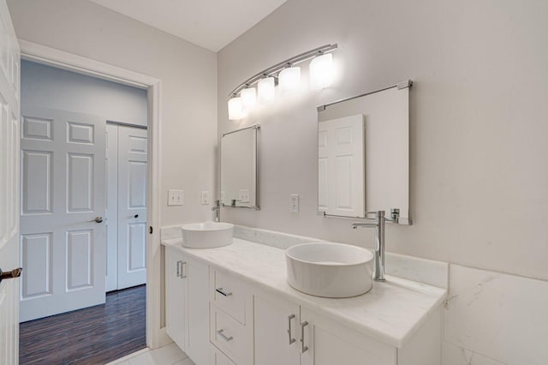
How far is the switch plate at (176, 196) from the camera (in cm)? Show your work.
Opposite edges: (167, 197), (184, 197)
True span ≈ 12.9 cm
Span in pixels = 184 - 167 = 17 px
Focal length ≈ 260 px
Depth = focal length × true span / span in pixels = 260 × 12.9 / 17 = 197.3 cm
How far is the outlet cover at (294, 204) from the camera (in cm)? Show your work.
Opposite edges: (294, 194), (294, 212)
True span ≈ 11.6 cm
Span in pixels = 212 - 194 = 18 px
Depth = focal length × true span / span in pixels = 260 × 11.6 / 18 = 167.6 cm
